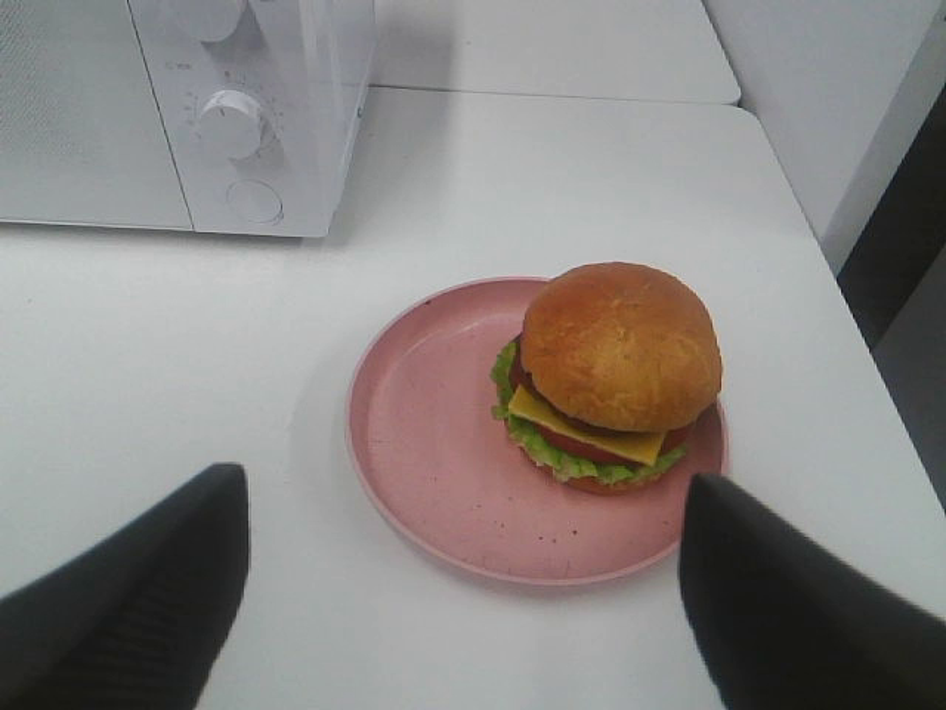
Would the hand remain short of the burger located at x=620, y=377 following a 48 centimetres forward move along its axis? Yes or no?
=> No
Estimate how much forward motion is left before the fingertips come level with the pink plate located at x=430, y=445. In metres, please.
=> Around 0.25 metres
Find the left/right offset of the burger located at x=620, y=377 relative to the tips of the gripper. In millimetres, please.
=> 71 millimetres right
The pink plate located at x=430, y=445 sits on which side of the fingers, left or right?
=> Left
